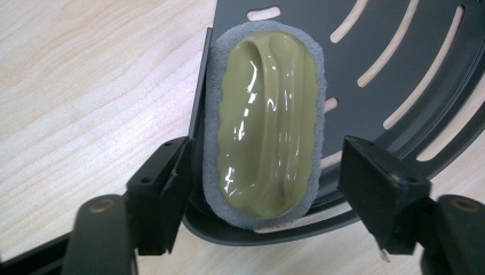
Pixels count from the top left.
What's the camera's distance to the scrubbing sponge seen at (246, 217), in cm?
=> Close to 16.0 cm.
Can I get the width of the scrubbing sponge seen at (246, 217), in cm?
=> About 7.7 cm across.
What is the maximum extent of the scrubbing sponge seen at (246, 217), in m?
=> Maybe 0.136 m.
